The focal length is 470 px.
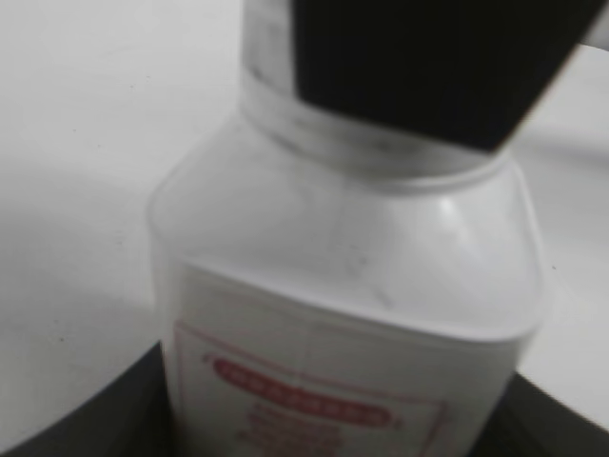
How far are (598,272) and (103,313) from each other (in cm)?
20.6

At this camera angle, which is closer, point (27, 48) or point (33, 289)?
point (33, 289)

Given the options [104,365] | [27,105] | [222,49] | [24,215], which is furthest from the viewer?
[222,49]

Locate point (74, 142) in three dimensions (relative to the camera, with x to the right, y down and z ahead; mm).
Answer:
(-118, -36, 242)

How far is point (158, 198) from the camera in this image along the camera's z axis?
212 mm

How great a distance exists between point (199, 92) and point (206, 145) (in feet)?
0.252

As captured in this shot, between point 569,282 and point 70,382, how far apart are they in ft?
0.636

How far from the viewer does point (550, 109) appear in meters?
0.359

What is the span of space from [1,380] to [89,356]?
2.3cm

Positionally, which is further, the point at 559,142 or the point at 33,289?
the point at 559,142

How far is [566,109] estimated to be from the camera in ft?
1.186

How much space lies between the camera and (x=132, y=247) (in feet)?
0.610

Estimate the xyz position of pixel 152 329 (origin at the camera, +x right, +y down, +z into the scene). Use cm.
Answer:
(-5.0, 3.9, 15.5)

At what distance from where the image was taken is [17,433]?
121mm

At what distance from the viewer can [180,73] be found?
33.3cm

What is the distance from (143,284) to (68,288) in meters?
0.024

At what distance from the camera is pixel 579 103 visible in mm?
374

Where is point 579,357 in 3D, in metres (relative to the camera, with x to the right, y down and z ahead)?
(0.098, 0.052, 0.170)

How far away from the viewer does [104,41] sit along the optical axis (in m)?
0.359

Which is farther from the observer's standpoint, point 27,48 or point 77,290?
point 27,48

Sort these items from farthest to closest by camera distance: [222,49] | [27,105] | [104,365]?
1. [222,49]
2. [27,105]
3. [104,365]

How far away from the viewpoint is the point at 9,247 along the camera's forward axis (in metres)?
0.175

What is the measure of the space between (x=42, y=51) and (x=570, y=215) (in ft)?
1.140
